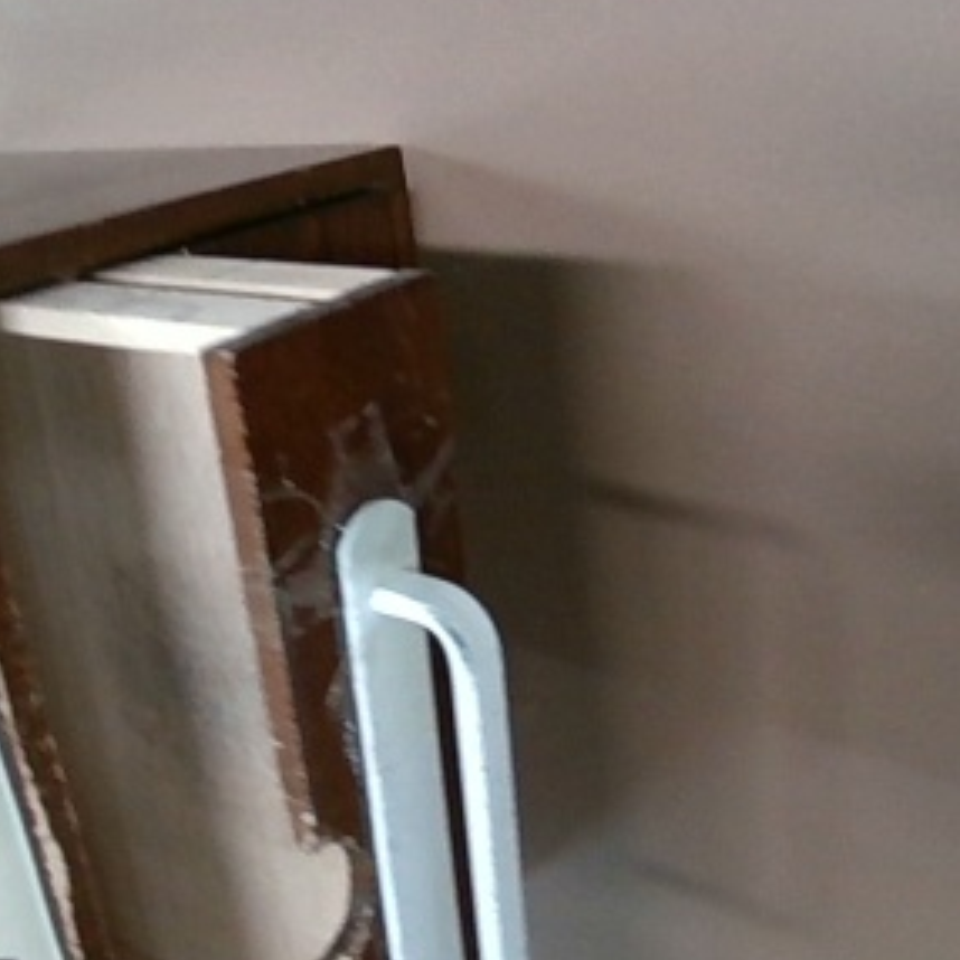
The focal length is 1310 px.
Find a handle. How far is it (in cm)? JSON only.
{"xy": [431, 844], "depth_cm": 38.0}
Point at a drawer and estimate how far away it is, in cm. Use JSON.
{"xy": [209, 756], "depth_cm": 44.4}
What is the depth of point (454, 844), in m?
0.39
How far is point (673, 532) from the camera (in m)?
0.48
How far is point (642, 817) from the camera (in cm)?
54.9
